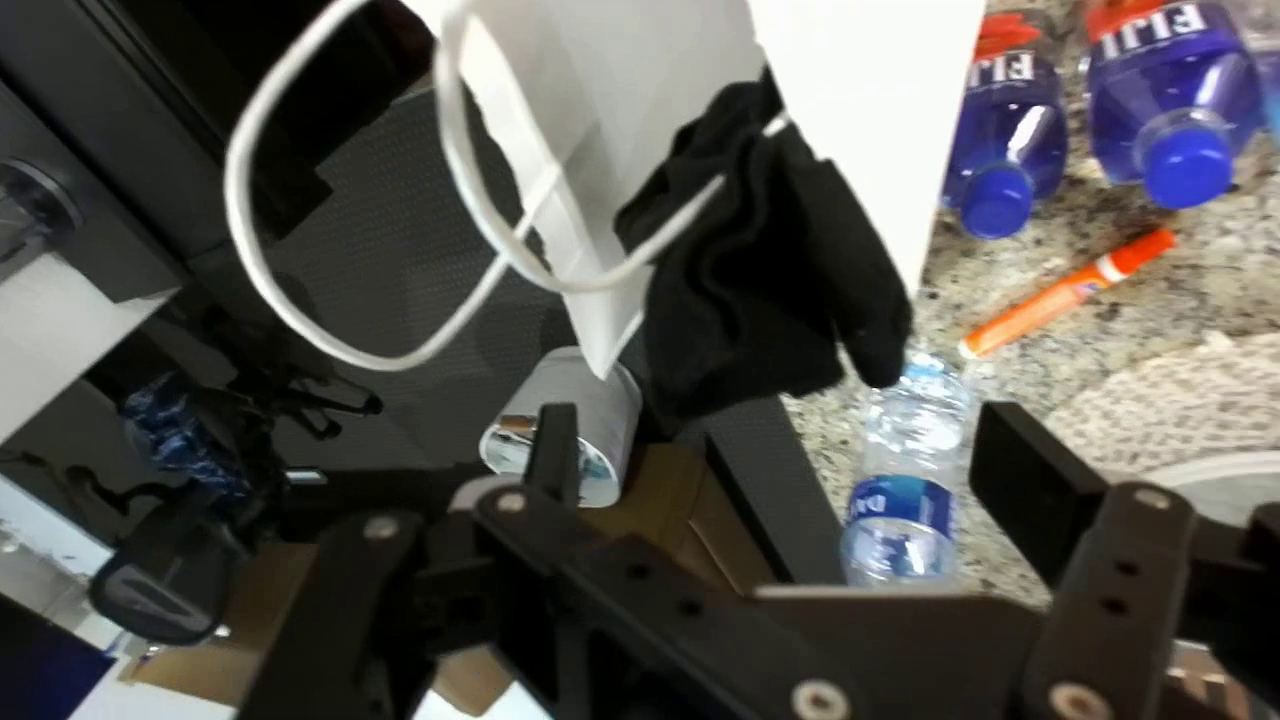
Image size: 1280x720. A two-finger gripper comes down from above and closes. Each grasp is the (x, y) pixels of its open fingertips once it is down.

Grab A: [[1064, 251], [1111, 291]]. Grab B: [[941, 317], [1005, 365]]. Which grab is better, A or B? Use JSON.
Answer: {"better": "A", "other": "off_balance"}

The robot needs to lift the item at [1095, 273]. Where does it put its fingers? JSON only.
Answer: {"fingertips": [[1031, 273], [1076, 311]]}

